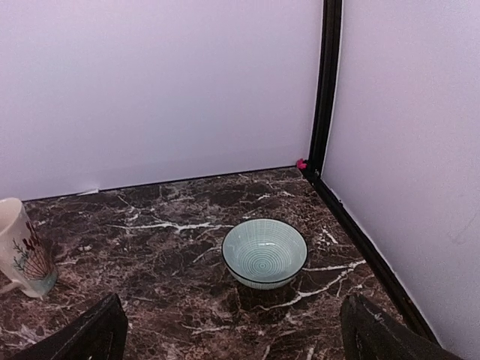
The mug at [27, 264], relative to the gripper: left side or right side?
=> My answer: left.
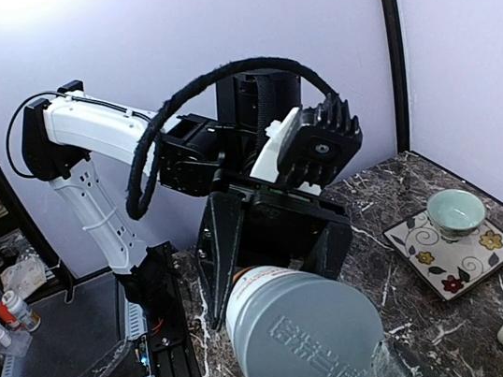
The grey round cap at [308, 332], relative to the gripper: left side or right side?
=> My answer: right.
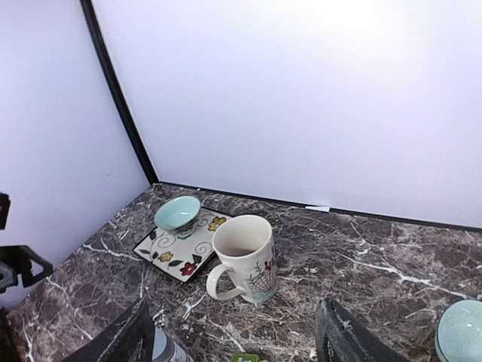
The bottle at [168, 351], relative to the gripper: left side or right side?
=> My answer: left.
